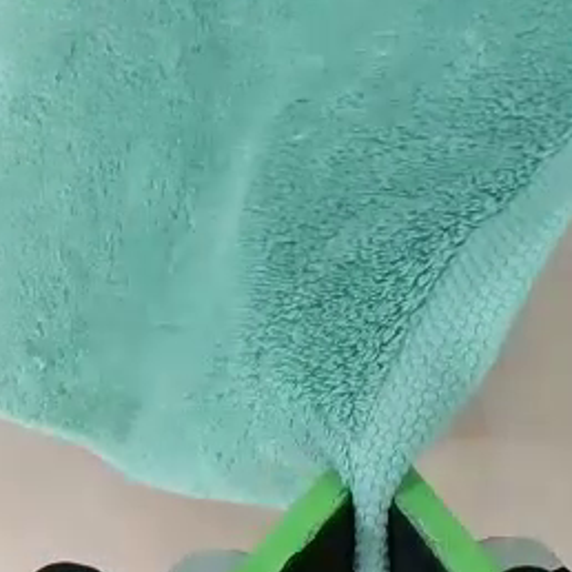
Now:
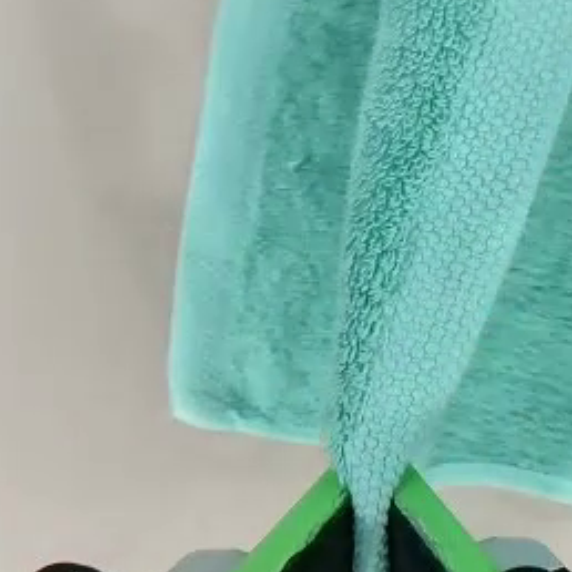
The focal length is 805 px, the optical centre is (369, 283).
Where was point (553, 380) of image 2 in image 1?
out of view
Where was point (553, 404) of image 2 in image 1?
out of view
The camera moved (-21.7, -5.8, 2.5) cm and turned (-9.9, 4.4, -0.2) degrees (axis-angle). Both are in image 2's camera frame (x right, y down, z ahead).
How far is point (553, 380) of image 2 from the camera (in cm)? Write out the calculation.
In image 1: out of view, so can't triangulate
Depth by eye ≈ 22.8 cm
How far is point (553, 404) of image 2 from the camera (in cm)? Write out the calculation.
In image 1: out of view, so can't triangulate
Depth by eye ≈ 23.0 cm
